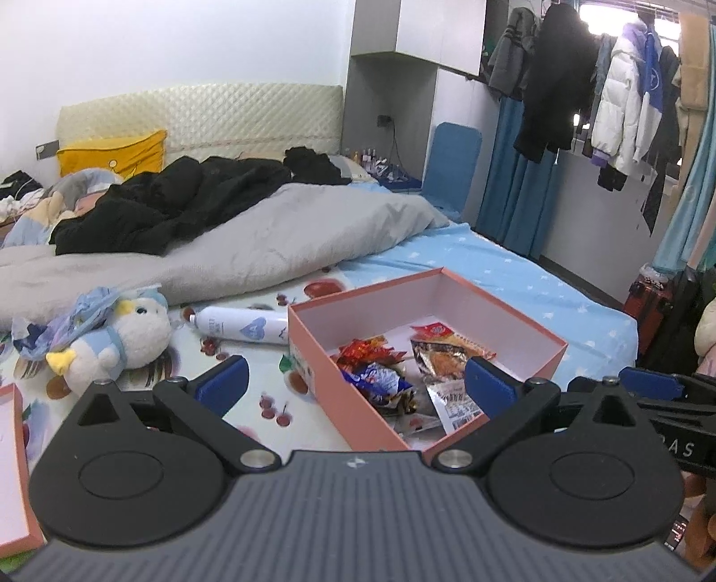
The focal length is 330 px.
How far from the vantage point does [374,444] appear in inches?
13.60

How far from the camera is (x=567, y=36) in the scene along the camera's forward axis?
3.247ft

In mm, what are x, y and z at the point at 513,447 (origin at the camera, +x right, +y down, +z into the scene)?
(34, 36, 60)

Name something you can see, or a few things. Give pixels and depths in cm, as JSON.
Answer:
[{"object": "bed", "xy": [559, 287], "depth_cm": 88.5}]

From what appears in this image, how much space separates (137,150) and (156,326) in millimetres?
1434

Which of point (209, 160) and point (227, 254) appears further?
point (209, 160)

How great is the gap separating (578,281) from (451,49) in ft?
6.18

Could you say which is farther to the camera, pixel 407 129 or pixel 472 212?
pixel 472 212

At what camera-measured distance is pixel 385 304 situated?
614 mm

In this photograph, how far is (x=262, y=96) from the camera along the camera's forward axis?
1.73 meters

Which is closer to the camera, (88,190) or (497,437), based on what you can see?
(497,437)

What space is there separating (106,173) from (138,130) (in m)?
0.48

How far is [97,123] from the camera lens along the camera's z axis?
4.124ft

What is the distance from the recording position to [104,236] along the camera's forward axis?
2.150ft

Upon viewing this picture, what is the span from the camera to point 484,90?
202.9 cm

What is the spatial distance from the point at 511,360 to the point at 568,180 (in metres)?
2.16

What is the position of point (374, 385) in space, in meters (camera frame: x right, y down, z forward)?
(0.023, 0.142, 0.440)

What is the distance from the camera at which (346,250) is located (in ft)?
2.72
